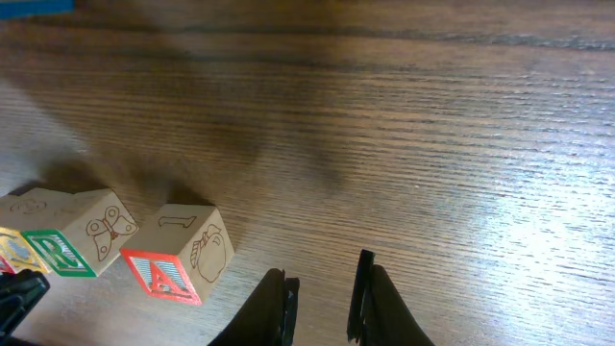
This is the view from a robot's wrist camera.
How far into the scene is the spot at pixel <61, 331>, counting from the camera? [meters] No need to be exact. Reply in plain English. From the viewpoint of this photo, the spot at pixel <61, 331> is 0.30 meters away.
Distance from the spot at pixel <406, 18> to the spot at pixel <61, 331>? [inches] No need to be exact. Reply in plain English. The spot at pixel <61, 331> and the spot at pixel <406, 18> are 15 inches apart.
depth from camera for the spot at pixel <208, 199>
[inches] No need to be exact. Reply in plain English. Relative to the camera, the spot at pixel <208, 199> sits at a depth of 6 inches.
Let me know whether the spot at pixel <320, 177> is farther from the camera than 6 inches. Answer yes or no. No.
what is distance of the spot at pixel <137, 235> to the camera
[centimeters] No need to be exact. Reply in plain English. Relative to the camera, the spot at pixel <137, 235> sits at a depth of 13 centimeters.
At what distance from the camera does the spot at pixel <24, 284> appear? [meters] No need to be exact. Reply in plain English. The camera sees the spot at pixel <24, 284> at a depth of 0.19 meters.
